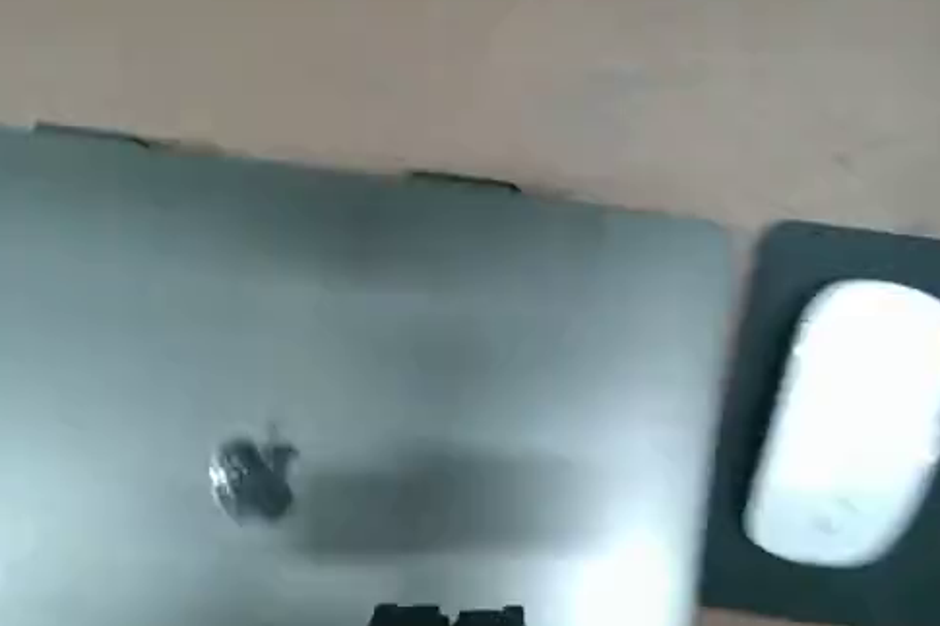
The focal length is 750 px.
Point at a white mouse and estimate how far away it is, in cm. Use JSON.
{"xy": [867, 404], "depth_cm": 26.6}
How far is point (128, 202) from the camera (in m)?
0.260
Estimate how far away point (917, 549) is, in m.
0.306
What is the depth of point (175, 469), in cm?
25.6
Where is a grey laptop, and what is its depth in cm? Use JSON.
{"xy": [204, 406], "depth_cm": 25.7}
